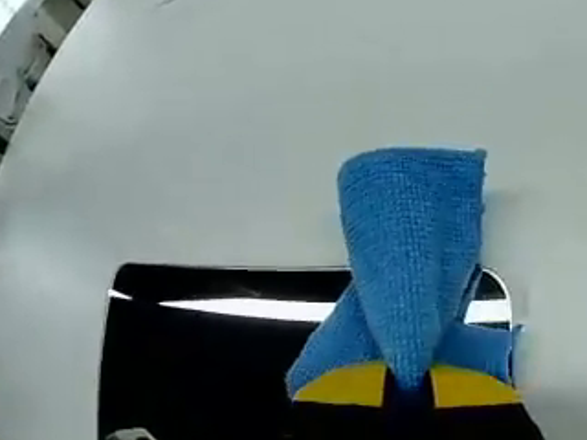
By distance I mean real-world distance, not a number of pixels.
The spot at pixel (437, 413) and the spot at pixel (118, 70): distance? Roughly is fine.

42 centimetres

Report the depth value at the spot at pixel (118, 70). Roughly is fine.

36 centimetres

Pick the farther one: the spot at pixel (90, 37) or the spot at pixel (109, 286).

the spot at pixel (90, 37)

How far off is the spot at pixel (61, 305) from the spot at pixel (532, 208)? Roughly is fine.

32 centimetres

